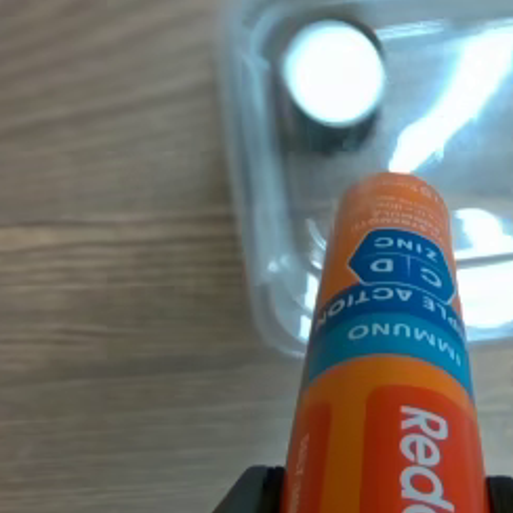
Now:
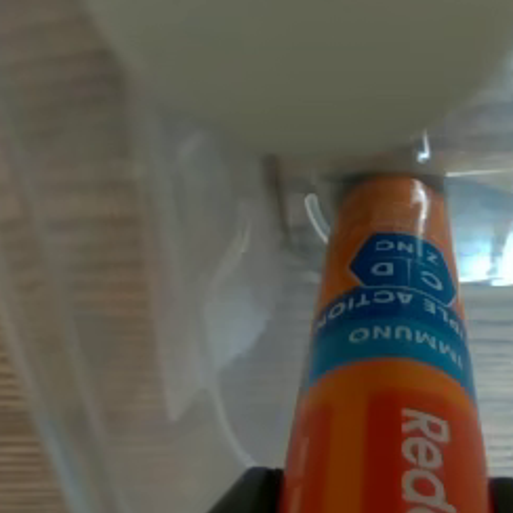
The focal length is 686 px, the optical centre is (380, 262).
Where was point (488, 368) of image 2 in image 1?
hidden
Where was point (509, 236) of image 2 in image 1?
hidden
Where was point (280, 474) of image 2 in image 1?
on the gripper
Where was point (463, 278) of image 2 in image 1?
hidden
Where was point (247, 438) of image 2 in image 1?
[272, 371]
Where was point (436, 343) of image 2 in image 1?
on the gripper
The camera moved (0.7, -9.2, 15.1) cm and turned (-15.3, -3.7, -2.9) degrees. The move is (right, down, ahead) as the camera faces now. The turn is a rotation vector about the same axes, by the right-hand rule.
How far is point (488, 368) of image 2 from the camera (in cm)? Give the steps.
Same point in image 1: hidden, so can't triangulate
Estimated depth: about 19.0 cm
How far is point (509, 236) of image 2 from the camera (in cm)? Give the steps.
Same point in image 1: hidden, so can't triangulate
Estimated depth: about 17.3 cm
